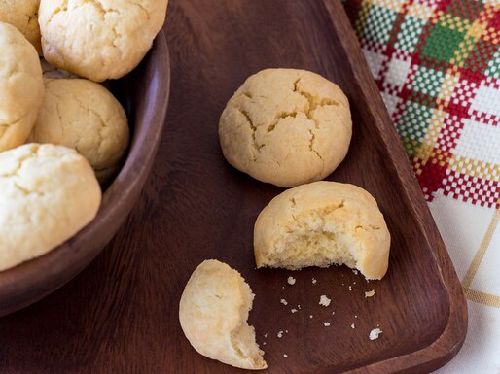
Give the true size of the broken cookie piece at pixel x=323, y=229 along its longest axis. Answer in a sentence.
I'd guess 1.9 inches.
